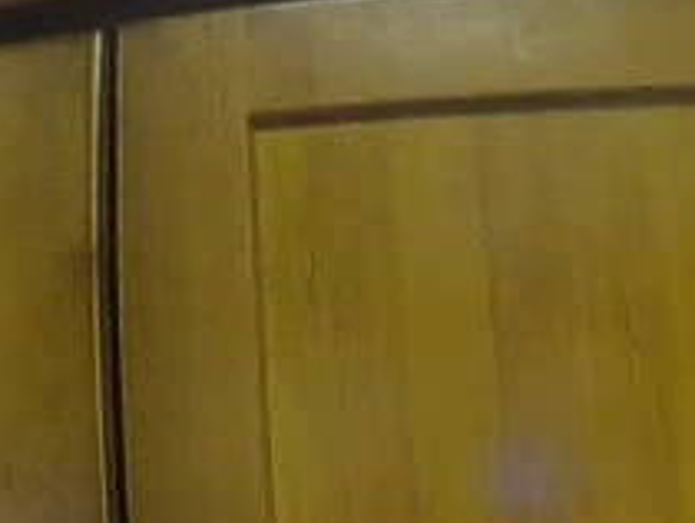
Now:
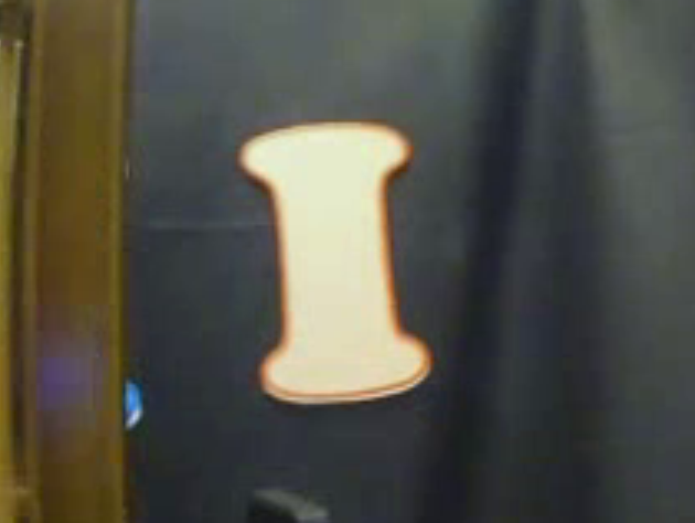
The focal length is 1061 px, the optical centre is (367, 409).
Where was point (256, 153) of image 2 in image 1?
out of view
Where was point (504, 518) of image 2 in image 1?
out of view
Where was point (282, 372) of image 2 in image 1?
out of view
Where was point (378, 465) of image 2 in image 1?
out of view
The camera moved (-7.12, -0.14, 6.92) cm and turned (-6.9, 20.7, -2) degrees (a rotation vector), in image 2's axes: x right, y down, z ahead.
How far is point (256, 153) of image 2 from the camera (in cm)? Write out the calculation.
Match in image 1: out of view, so can't triangulate
Estimated depth ≈ 117.1 cm
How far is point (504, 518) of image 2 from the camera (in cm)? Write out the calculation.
Match in image 1: out of view, so can't triangulate
Estimated depth ≈ 121.0 cm
